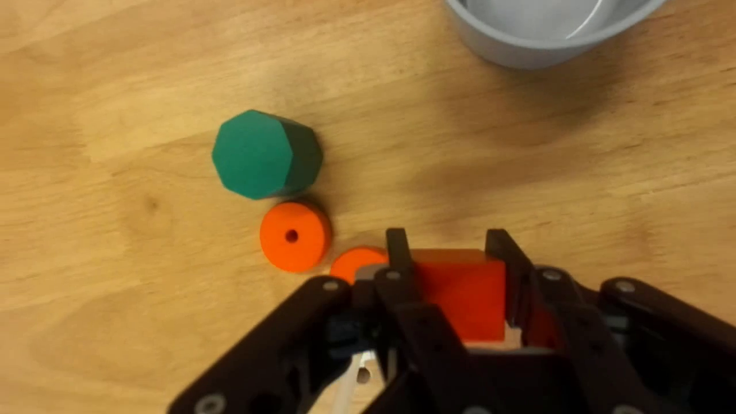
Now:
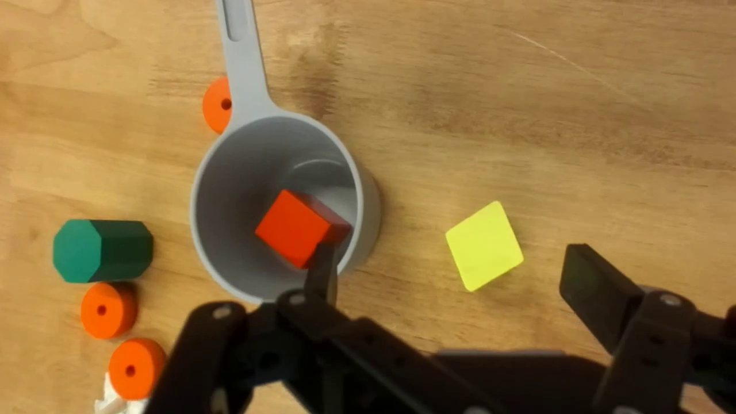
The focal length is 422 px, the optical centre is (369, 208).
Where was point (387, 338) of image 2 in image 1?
on the gripper
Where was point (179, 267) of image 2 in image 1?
[361, 147]
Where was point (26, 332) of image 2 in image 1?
[195, 316]
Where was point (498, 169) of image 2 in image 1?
out of view
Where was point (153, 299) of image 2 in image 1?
[344, 201]
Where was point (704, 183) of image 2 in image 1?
out of view
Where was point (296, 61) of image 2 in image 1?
out of view
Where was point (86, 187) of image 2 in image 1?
[195, 116]
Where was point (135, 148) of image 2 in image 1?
[239, 36]
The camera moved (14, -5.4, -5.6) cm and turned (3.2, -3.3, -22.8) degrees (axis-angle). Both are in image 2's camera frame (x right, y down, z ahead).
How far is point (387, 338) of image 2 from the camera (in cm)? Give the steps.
Same point in image 1: it moves with the camera, so can't triangulate
Depth by eye ≈ 9.1 cm
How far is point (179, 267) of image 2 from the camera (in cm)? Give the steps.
Same point in image 1: (361, 147)
Lens distortion: small
Without the rotation = (361, 147) rotated by (-3.2, 3.3, 22.8) degrees = (404, 177)
Shift in x = 404 - 179 = 225 px
Pixels from centre = 404 - 369 = 35 px
Depth = (focal length * move right - pixels from centre * move ahead) / shift = (422 * 14 - 35 * (-5.6)) / 225 = (5908 - (-196)) / 225 = 6104 / 225 = 27.1 cm
